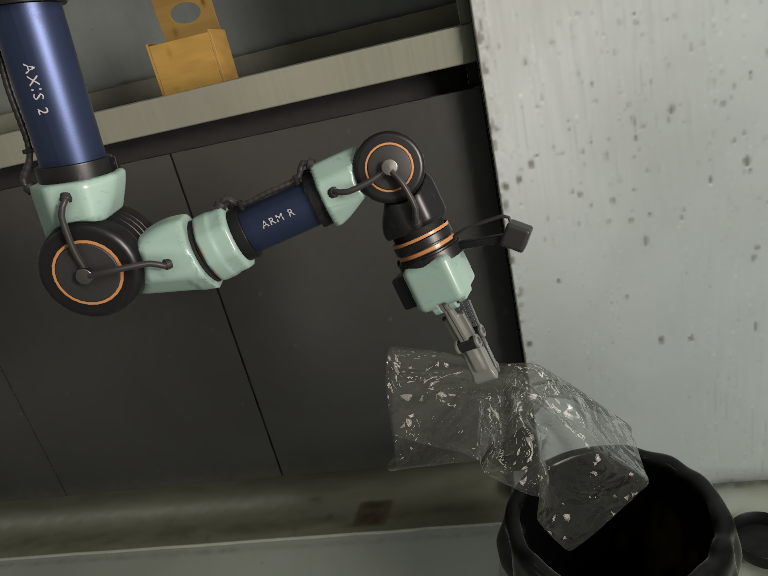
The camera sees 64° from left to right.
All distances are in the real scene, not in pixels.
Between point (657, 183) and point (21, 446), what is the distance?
4.494ft

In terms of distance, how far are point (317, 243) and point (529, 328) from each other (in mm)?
386

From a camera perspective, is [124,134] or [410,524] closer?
[124,134]

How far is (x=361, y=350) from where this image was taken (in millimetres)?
1131

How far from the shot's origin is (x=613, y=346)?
1.003 metres

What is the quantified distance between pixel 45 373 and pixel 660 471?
1148 mm

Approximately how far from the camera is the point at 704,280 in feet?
3.081

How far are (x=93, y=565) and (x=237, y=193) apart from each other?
825mm

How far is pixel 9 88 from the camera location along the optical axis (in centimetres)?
55.5

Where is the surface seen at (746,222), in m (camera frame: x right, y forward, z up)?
(0.531, 0.897, 0.096)

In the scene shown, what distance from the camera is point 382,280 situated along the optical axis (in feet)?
3.508

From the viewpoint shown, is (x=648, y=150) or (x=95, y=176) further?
(x=648, y=150)

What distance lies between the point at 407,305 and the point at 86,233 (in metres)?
0.320

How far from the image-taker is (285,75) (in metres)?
0.927

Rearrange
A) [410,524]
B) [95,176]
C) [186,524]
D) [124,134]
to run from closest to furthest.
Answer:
1. [95,176]
2. [124,134]
3. [410,524]
4. [186,524]

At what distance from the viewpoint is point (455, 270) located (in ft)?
1.989

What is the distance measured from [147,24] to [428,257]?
1.283 metres

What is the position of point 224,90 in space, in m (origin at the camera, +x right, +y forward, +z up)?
(-0.247, 0.949, 0.306)

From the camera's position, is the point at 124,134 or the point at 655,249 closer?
the point at 655,249

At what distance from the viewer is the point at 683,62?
2.703 ft

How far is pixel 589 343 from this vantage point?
1.007 m

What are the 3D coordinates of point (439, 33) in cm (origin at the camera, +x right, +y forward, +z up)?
(7.9, 87.6, 36.4)

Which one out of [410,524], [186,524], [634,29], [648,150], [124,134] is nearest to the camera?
[634,29]
